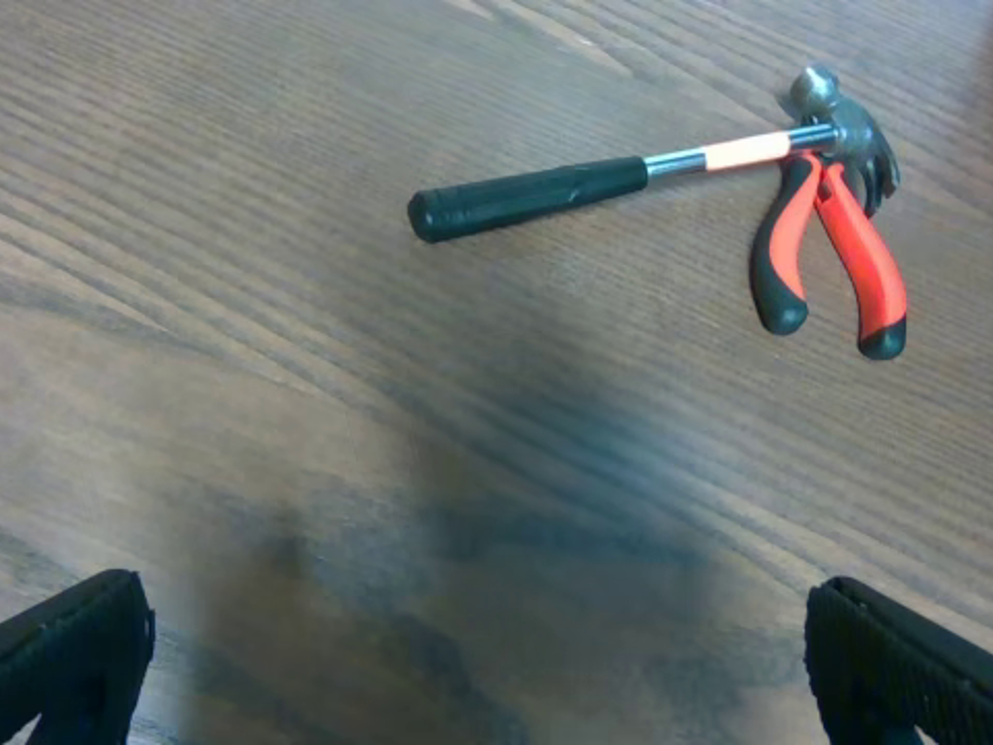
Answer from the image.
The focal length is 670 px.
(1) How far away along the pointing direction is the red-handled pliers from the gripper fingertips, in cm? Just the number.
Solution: 18.0
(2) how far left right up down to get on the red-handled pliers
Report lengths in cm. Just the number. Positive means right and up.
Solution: 12.2, 2.7
